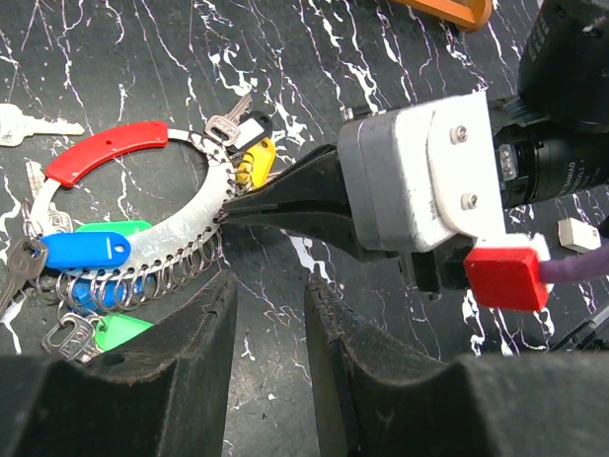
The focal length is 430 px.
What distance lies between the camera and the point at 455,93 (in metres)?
0.473

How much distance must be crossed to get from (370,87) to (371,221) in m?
0.303

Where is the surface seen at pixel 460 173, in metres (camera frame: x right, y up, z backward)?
(0.044, 0.016, -0.124)

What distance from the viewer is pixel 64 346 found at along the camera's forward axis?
0.225 meters

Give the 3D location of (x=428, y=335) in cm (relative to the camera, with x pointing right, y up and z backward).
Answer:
(10.5, -9.0, -36.9)

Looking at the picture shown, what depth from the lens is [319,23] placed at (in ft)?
1.278

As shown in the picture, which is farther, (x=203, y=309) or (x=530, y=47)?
(x=530, y=47)

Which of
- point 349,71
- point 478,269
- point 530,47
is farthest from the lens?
point 349,71

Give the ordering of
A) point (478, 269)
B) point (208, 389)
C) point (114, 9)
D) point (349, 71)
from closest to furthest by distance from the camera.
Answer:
point (208, 389) → point (478, 269) → point (114, 9) → point (349, 71)

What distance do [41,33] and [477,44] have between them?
0.467 meters

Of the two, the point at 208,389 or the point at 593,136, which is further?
the point at 593,136

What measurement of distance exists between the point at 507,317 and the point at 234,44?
35.8 cm

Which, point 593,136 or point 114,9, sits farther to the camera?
point 114,9

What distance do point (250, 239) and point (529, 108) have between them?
18.5 centimetres

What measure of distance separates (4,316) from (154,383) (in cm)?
21.7

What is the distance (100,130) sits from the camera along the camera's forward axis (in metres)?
0.262

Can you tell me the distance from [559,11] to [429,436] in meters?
0.170

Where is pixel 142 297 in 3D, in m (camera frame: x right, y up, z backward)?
(-0.097, -0.042, -0.250)

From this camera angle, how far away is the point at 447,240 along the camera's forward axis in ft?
0.415

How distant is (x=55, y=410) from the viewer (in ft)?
0.111

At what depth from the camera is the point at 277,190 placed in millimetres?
232

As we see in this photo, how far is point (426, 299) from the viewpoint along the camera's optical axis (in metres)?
0.376

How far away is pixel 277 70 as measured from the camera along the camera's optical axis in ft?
1.150
